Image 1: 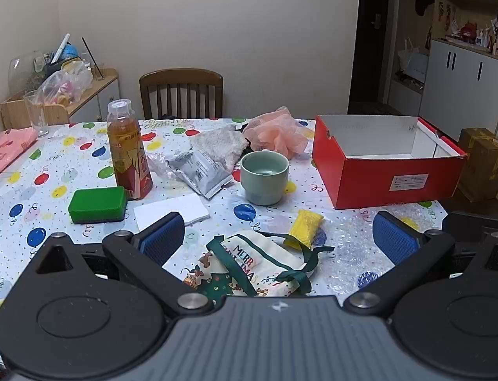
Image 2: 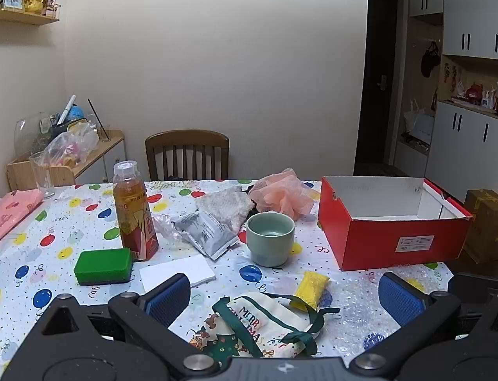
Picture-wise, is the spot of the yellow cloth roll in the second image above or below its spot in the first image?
below
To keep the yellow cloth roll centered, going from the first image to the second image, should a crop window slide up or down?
down
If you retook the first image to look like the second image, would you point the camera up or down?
up
